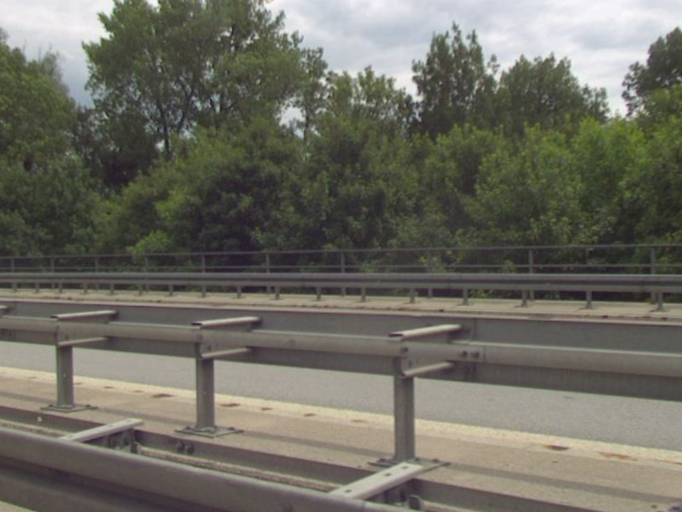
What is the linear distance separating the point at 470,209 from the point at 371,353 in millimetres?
29423

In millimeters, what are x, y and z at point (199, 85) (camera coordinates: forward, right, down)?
(74532, -11739, -13725)

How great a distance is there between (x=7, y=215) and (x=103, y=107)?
77.0 ft

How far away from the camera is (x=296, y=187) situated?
34331 millimetres

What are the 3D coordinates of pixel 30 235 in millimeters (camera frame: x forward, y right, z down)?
(56192, -19640, -1269)

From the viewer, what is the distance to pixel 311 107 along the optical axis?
7070cm

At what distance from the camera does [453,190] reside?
33.9 m

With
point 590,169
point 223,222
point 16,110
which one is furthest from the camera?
point 16,110

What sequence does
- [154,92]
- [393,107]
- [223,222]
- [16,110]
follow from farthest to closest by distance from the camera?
[154,92] → [16,110] → [393,107] → [223,222]

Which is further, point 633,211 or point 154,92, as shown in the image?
point 154,92

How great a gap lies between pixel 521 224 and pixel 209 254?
12.6m

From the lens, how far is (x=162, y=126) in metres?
76.9

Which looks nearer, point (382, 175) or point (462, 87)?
point (382, 175)

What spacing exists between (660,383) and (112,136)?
2925 inches

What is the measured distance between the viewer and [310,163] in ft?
126

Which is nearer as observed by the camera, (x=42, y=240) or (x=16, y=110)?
(x=42, y=240)

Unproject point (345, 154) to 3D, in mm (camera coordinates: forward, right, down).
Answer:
(34913, 123, -3773)

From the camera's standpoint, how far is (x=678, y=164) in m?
27.6

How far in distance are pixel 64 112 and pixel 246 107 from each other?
13.7 metres

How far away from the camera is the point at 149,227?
48485mm

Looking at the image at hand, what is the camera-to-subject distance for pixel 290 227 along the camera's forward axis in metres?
33.4

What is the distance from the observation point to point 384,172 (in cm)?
3286

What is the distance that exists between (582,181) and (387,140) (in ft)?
29.0
